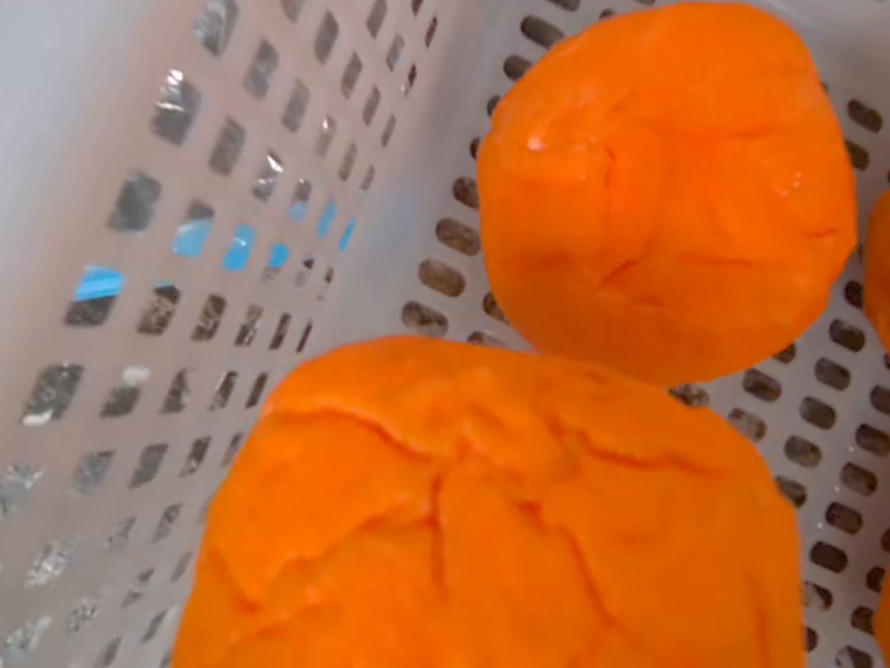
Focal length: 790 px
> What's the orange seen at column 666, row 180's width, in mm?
approx. 63 mm
